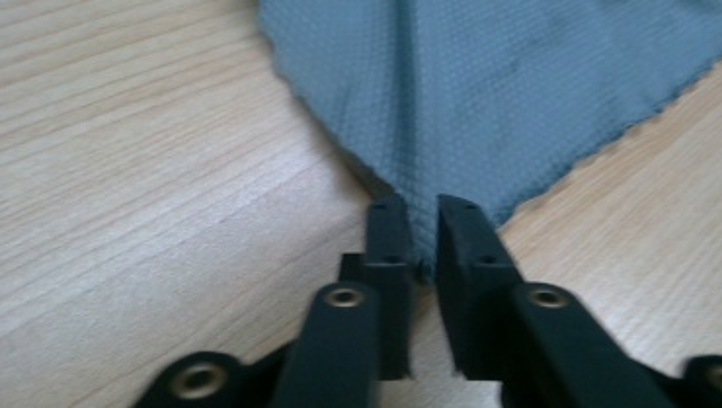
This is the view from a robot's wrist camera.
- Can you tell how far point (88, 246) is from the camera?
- Somewhere near 10.5 centimetres.
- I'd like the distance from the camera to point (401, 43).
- It's roughly 13.4 centimetres from the lens.
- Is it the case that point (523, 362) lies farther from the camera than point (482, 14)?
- nope
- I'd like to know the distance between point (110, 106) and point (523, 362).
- My estimate is 12.4 centimetres.
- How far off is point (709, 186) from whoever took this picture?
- Roughly 14.1 centimetres.
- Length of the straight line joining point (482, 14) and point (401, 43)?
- About 4.3 centimetres, straight-line.
